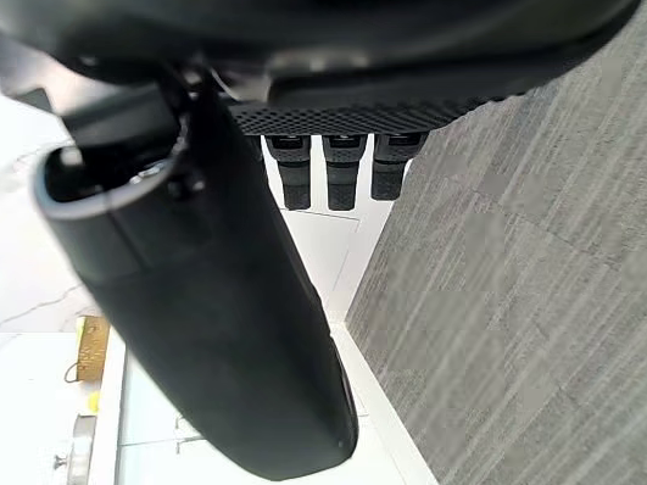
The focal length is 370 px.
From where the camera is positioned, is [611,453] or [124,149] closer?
[124,149]

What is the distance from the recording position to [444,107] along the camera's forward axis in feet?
0.262

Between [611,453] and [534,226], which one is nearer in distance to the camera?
[611,453]

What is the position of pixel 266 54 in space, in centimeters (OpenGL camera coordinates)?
(-0.8, 2.5, -4.9)

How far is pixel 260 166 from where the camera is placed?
61mm

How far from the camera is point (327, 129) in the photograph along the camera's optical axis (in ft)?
0.315

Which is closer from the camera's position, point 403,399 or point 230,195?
point 230,195

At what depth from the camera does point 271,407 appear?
0.213 feet

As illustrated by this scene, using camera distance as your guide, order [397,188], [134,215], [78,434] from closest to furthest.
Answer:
[134,215] → [397,188] → [78,434]

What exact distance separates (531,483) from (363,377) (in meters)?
0.500

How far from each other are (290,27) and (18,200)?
1539 mm

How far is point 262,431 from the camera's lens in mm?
67

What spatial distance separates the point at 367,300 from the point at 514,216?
0.584m

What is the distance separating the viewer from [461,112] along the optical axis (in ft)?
0.282

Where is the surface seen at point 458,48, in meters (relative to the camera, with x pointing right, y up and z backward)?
(0.018, 0.026, -0.049)

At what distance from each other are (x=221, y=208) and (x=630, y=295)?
0.765m

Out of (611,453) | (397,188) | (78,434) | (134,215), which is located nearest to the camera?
(134,215)

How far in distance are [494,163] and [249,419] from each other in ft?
3.064

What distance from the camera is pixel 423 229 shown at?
105.9 centimetres

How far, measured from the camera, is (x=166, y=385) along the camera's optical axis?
0.197ft

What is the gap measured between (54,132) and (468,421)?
1436 millimetres

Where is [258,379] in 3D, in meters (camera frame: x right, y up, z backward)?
(-0.011, -0.023, -0.061)

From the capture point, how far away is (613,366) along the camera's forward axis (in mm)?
621
